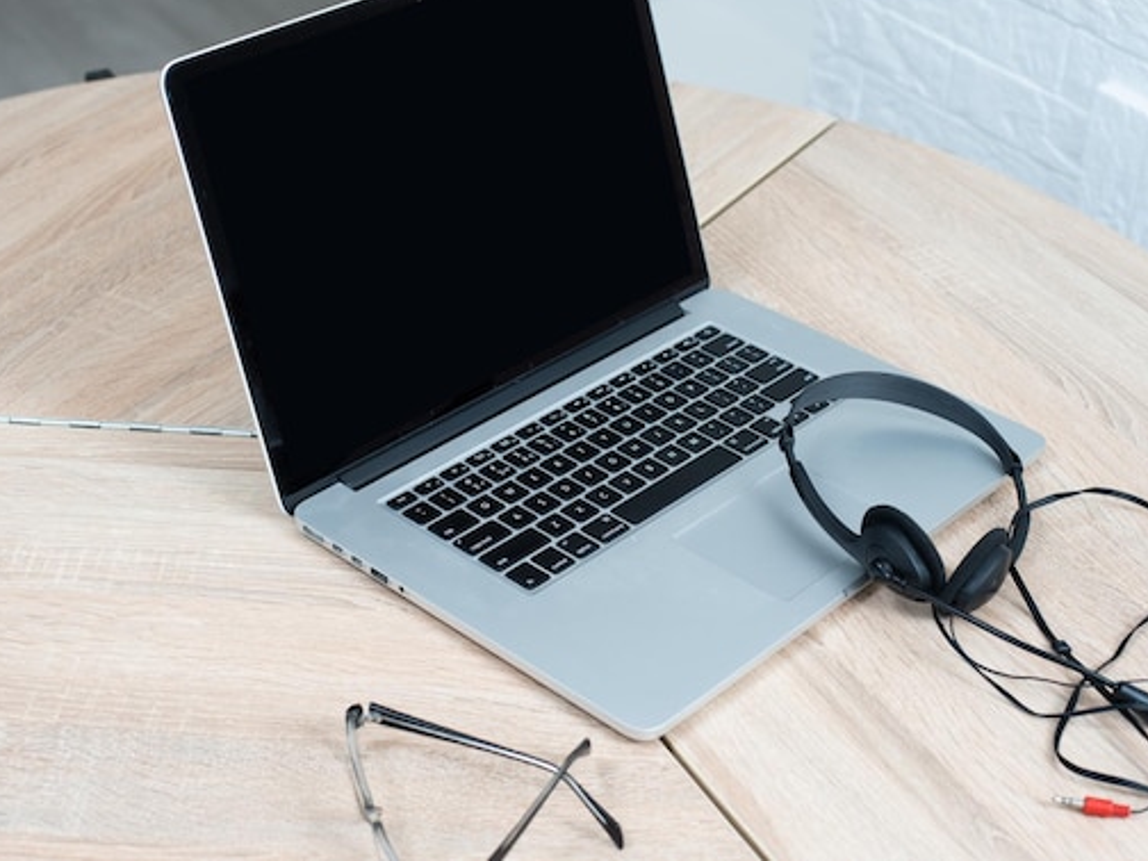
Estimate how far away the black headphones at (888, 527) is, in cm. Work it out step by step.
Edges: (786, 413), (1022, 551)
True size ~ 15.0 cm
Size in pixels = sqrt((1022 - 786)**2 + (551 - 413)**2) = 273 px
Focal length ~ 1650 px
Distance = focal length * true size / size in pixels = 1650 * 15.0 / 273 = 90.7 cm
